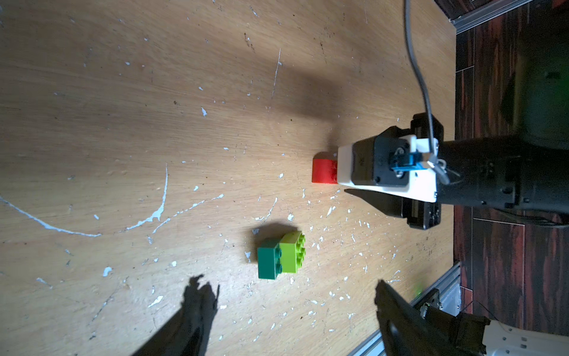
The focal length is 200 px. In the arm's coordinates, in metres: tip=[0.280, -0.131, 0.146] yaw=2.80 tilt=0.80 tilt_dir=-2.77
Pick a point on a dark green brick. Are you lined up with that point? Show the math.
Dark green brick: pixel (268, 258)
Spot straight below the gripper: (208, 235)
Offset right in the image: about 0.052 m
Offset up in the image: about -0.025 m
Image right, in the arm's axes = (cos(yaw), sin(yaw)) = (cos(2.80), sin(2.80)) = (-0.942, 0.335)
Image up, in the arm's axes = (-sin(yaw), cos(yaw)) = (-0.335, -0.942)
Move = offset right * image right + offset up * image up = 0.052 * (-0.942, 0.335) + (-0.025) * (-0.335, -0.942) = (-0.041, 0.041) m
New position = tip + move = (0.280, -0.131) + (-0.041, 0.041) = (0.239, -0.090) m
Length of the move = sqrt((-0.041)^2 + 0.041^2) = 0.058 m
Lined up (within 0.02 m)? 0.058 >= 0.02, so no
